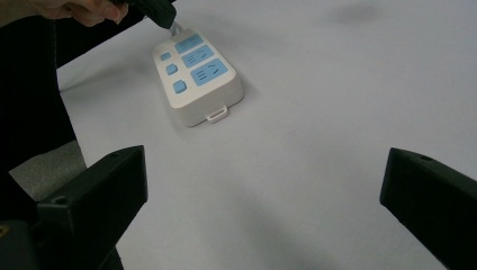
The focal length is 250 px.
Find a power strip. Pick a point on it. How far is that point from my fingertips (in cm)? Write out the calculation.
Where the fingertips would meet: at (257, 149), depth ~ 11.2 cm
Power strip: at (199, 78), depth ~ 24.3 cm
Ahead = object depth - fingertip depth = 24.3 - 11.2 = 13.1 cm
Right of the fingertips ~ -4.7 cm
Down from the fingertips ~ -6.3 cm
Total distance = sqrt(ahead**2 + right**2 + down**2) = sqrt(13.1**2 + (-4.7)**2 + (-6.3)**2) = 15.3 cm
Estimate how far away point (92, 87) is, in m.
0.383
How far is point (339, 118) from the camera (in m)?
0.197
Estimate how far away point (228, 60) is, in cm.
30.4
